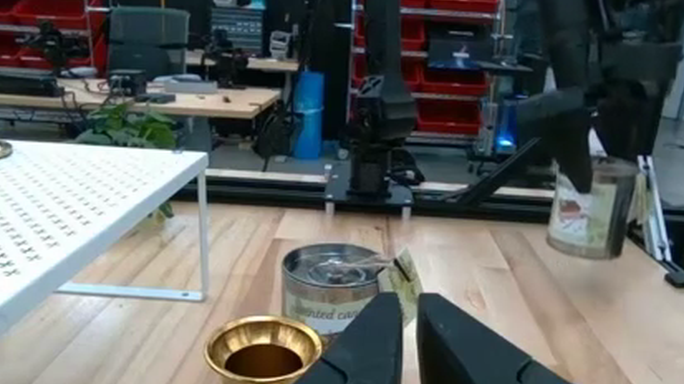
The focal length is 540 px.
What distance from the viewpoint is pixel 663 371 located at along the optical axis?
414 mm

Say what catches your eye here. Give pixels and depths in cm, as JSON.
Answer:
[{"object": "silver holder", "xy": [593, 211], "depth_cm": 55.0}]

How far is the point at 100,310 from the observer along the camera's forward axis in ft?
1.55

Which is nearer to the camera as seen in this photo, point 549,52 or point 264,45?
point 549,52

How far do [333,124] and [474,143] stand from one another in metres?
1.22

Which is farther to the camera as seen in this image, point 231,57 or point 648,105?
point 231,57

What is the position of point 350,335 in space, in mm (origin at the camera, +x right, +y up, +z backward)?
(1, -23, -83)

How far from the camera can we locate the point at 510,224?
74.2 cm

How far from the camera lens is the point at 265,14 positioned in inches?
186.10

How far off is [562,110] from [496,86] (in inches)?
152.38

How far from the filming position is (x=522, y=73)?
356.1cm

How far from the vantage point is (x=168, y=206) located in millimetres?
706

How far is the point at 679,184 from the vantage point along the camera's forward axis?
302.6cm

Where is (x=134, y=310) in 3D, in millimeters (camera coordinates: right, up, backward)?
(-183, -105, -475)

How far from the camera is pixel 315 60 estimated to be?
464.9cm

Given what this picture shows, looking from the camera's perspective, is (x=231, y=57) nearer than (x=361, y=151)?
No

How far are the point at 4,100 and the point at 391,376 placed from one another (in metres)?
2.36

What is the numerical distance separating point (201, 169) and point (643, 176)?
583 mm
